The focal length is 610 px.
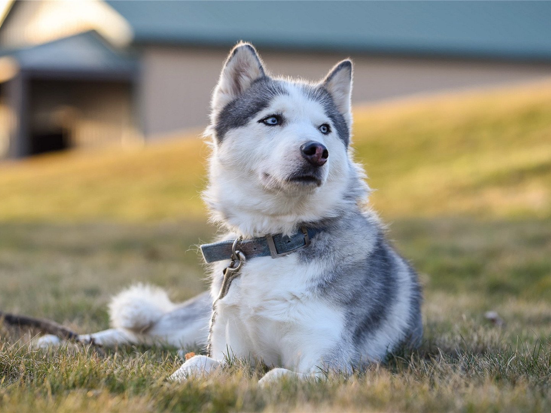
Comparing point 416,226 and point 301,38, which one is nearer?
point 416,226

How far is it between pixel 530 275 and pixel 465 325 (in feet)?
9.72

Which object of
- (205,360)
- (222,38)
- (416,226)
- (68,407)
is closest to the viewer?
(68,407)

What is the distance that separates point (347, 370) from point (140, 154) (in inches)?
774

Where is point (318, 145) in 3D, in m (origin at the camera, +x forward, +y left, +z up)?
(3.11, -0.22, 0.31)

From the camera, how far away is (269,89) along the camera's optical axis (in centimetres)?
361

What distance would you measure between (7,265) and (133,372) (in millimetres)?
5534

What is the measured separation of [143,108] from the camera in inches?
968

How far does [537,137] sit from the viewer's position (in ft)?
52.2

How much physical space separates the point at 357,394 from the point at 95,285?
427cm

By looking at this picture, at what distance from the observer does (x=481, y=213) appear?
36.6ft

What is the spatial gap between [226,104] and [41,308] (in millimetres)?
2567

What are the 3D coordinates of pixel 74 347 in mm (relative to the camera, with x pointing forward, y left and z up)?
(3624, 1190, -833)

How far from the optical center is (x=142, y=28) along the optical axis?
2398 cm

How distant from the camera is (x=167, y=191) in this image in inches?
658

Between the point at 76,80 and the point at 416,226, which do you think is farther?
the point at 76,80

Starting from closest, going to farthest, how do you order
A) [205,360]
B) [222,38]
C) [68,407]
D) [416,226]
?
[68,407] → [205,360] → [416,226] → [222,38]

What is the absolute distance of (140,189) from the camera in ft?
56.3

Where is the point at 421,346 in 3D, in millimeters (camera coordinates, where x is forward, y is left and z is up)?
(3809, -917, -881)

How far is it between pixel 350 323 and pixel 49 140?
27637mm

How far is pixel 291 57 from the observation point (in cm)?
2573

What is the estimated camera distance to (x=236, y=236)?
3.55 m

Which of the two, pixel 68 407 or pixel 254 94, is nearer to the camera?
pixel 68 407
